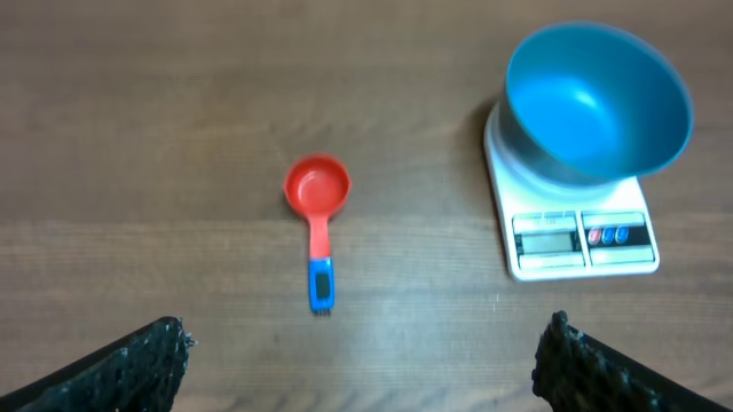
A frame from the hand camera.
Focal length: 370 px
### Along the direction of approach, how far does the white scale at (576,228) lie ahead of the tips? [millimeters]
254 millimeters

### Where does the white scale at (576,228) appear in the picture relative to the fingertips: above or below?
above

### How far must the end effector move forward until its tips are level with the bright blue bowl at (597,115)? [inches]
13.1 inches

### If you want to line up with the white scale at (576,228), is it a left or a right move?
right

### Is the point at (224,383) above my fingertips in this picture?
no

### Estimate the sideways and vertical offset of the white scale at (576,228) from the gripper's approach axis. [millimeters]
210 millimeters to the right; 111 millimeters down

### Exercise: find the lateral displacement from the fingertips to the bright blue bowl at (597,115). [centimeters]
24.8 centimeters to the right

